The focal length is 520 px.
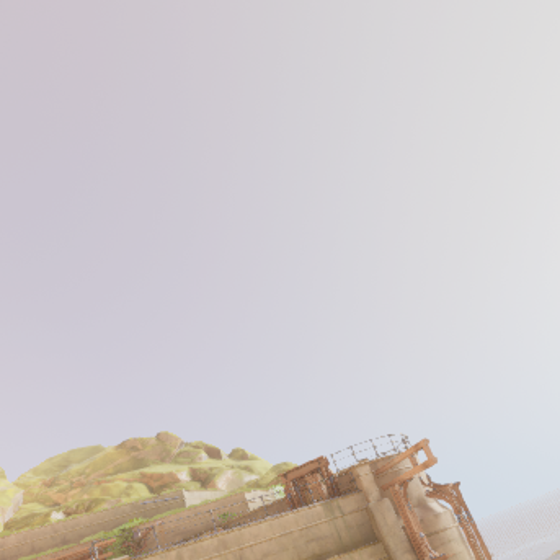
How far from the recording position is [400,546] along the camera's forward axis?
19478 millimetres

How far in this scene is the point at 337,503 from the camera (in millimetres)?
20213

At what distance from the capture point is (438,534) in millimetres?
20459

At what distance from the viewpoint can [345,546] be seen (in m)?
19.2

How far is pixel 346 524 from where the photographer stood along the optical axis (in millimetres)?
19778

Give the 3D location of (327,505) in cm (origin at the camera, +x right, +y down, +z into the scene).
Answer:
(195, 933, 2001)

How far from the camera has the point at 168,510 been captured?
26129mm

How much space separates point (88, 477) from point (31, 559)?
46.9 ft

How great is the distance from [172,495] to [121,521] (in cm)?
283

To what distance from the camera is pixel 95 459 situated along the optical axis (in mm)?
38034

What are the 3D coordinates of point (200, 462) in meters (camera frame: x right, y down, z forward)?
(-6.00, 14.10, 37.78)

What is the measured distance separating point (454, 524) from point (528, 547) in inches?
2154

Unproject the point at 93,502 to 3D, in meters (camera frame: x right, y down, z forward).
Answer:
(-10.83, 13.17, 29.02)

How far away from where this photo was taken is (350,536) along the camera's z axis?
64.0 feet

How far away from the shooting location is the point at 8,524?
28502 millimetres
